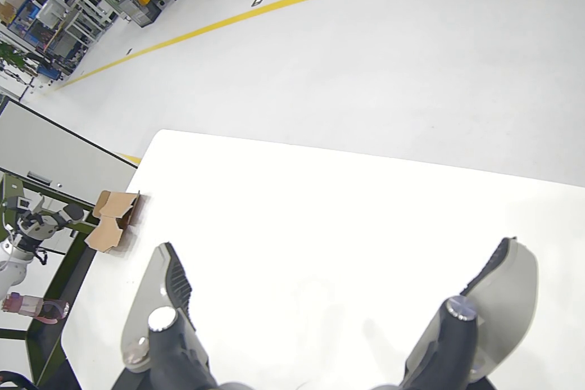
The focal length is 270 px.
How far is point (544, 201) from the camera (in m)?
0.242
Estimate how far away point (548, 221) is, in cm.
23.6
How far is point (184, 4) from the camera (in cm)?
307.8
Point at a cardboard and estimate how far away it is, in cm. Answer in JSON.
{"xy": [113, 208], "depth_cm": 61.9}
